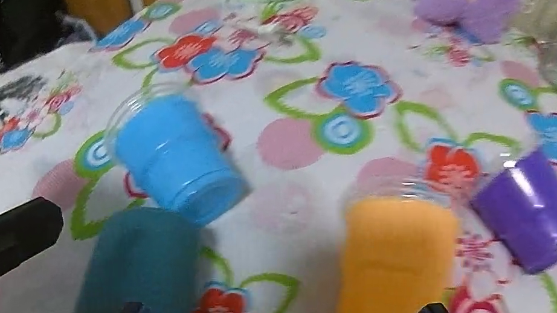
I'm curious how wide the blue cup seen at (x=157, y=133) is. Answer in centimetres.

Close to 5.9 centimetres.

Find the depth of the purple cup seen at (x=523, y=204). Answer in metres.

0.201 metres, roughly.

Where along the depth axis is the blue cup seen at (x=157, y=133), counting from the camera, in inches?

Close to 8.5 inches.

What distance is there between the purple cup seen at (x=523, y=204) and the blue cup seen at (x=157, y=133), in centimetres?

I'd say 23.3 centimetres.

